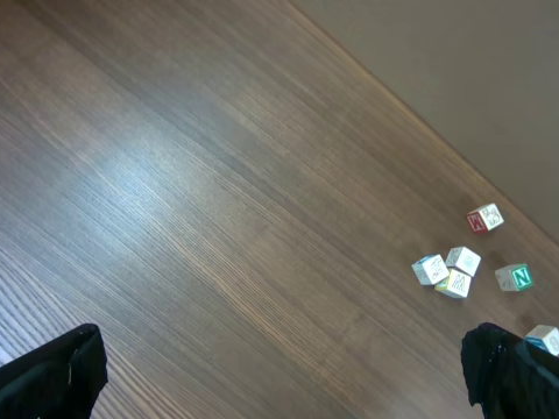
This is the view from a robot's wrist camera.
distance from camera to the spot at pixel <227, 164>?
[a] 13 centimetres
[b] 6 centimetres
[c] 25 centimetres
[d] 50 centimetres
d
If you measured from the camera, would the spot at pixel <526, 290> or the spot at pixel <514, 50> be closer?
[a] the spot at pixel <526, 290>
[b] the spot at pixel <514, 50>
b
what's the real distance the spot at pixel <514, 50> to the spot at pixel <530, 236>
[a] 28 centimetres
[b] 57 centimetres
a
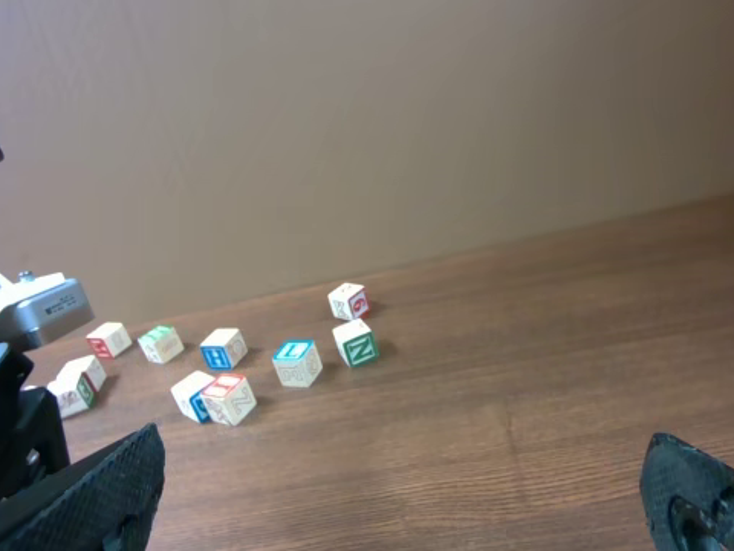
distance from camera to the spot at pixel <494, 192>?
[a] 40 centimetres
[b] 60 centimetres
b
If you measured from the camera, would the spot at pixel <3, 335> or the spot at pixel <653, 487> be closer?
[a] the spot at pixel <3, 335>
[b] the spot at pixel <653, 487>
b
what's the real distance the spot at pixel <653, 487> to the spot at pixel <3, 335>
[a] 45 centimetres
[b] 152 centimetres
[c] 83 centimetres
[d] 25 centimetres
d
